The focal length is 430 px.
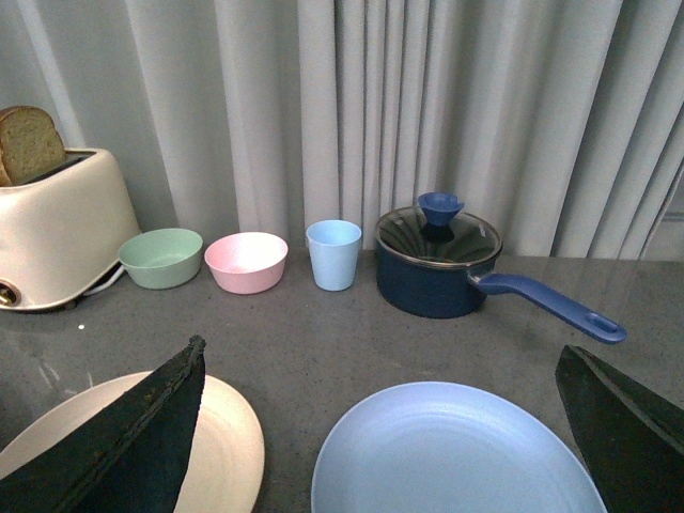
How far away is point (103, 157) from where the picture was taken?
0.627m

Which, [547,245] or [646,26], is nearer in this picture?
[646,26]

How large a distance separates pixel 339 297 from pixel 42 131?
0.474 metres

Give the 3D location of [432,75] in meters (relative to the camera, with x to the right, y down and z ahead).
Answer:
(0.118, -0.245, 0.556)

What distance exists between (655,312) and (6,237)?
82.1cm

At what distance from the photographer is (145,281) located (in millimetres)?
596

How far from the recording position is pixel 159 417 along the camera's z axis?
0.078m

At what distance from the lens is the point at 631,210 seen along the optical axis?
0.628 m

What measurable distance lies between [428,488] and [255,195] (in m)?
0.477

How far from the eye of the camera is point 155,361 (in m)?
0.483

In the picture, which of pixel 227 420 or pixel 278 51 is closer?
pixel 227 420

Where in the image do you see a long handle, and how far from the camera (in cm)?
(549, 308), 43.7 cm

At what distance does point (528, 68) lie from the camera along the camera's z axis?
56.3 centimetres

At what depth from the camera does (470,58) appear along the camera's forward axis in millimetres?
569

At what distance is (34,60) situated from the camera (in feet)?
1.995

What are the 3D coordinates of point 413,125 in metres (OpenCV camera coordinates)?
(0.098, -0.189, 0.590)

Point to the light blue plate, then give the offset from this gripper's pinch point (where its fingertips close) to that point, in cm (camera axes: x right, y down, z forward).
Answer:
[460, 453], offset (9.7, 14.9, 27.8)

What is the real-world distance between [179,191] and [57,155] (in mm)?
172

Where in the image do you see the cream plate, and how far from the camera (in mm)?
[230, 438], 378 mm

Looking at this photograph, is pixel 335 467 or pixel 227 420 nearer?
pixel 335 467
